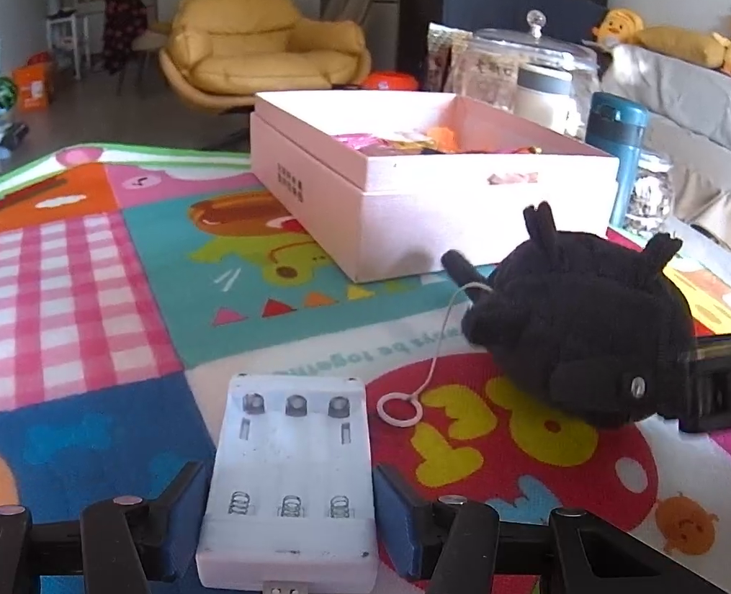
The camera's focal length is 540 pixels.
Question: Can you tell if the point at 499,31 is closer to the camera than the point at 341,376?
Answer: no

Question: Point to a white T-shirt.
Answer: I'd need a view that shows the white T-shirt, and this one doesn't.

Question: please estimate depth for the point at 602,437
(in cm) A rough figure will do. Answer in a sentence.
Answer: Measured from the camera, the point at 602,437 is 20 cm away.

